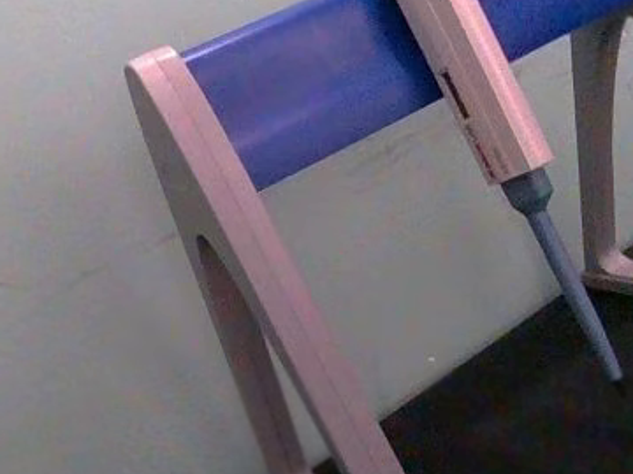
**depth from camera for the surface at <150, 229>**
~388 mm

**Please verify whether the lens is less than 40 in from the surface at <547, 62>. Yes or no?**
Yes

